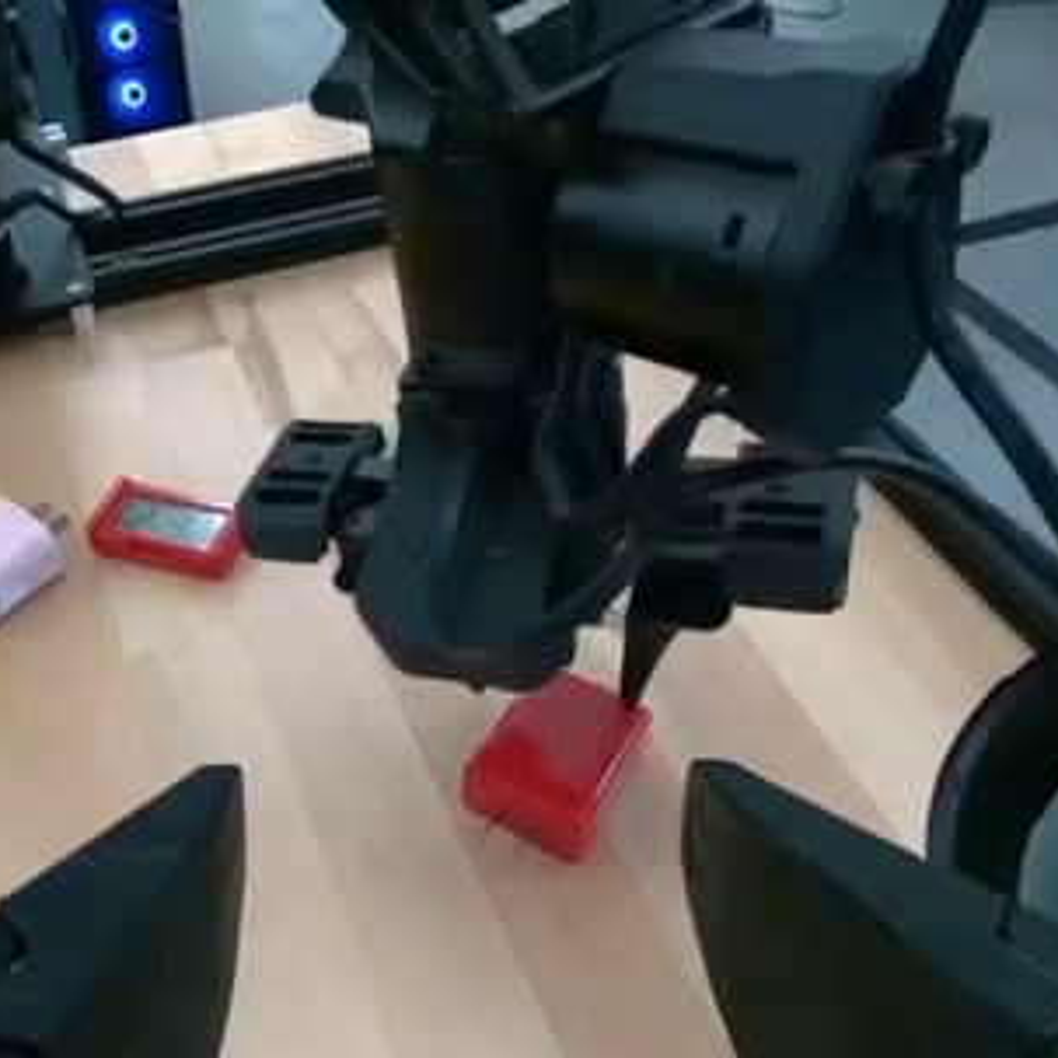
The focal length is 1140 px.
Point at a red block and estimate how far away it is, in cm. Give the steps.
Pixel: (549, 762)
Edges: (515, 832), (590, 682)
Size in pixels = sqrt((590 - 515)^2 + (832 - 682)^2) = 168 px
Actual size ≈ 5.9 cm
Depth = focal length * actual size / size in pixels = 1140 * 5.9 / 168 = 40.0 cm
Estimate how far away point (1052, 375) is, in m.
1.893
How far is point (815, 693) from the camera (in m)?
0.431
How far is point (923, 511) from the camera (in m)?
0.483
